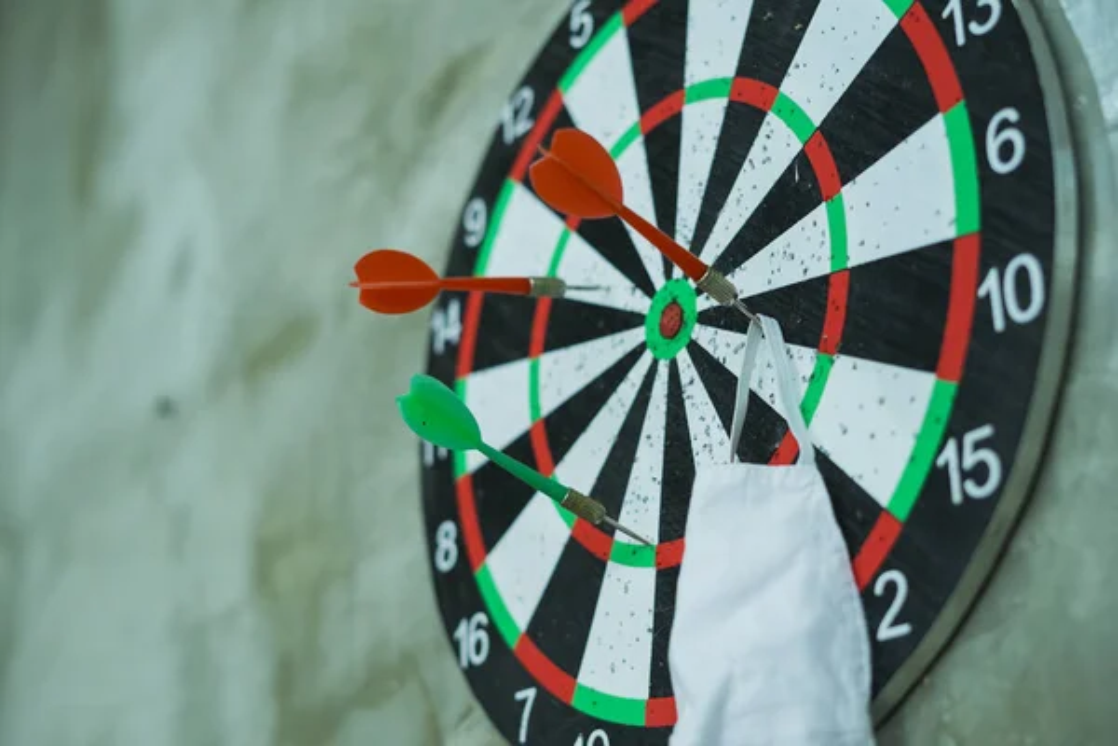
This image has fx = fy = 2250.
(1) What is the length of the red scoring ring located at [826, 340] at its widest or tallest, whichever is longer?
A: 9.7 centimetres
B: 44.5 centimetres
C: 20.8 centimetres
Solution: C
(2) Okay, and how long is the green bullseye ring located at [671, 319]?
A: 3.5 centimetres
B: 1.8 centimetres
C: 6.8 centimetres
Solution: A
